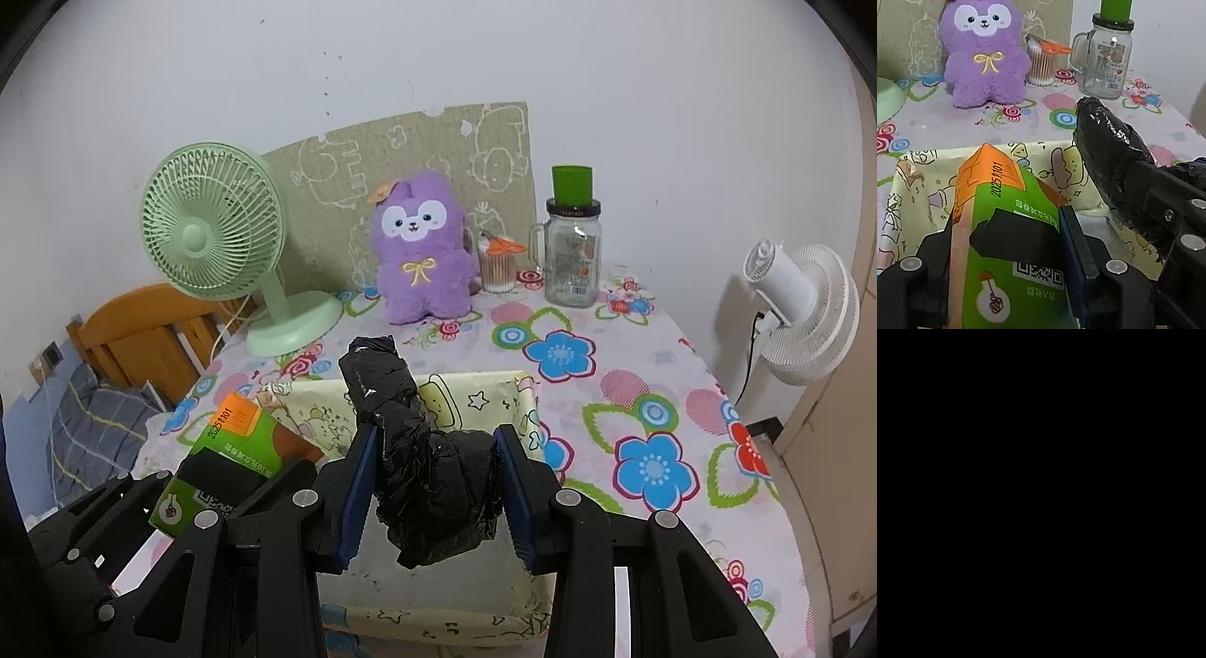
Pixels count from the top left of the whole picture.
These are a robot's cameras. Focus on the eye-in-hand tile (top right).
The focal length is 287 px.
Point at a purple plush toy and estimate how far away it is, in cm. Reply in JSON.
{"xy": [983, 49], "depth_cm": 41.6}
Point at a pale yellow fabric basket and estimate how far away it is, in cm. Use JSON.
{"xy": [910, 184], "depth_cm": 19.3}
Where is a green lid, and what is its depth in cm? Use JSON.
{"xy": [1117, 6], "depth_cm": 39.6}
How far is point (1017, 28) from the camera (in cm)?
44.2
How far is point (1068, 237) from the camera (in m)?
0.094
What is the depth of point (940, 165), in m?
0.206
